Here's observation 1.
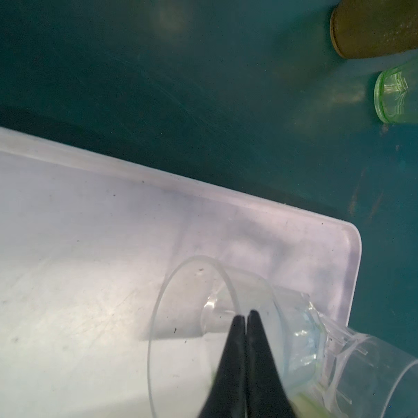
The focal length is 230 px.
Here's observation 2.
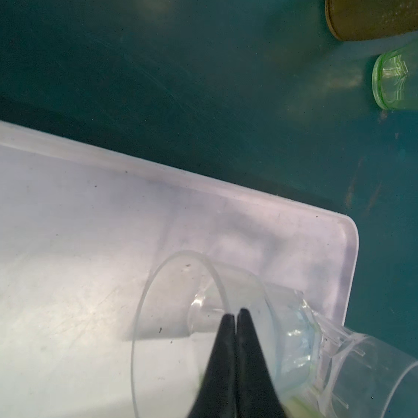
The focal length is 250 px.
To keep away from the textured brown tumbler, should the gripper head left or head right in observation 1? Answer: left
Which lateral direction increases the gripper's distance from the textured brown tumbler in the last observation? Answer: left
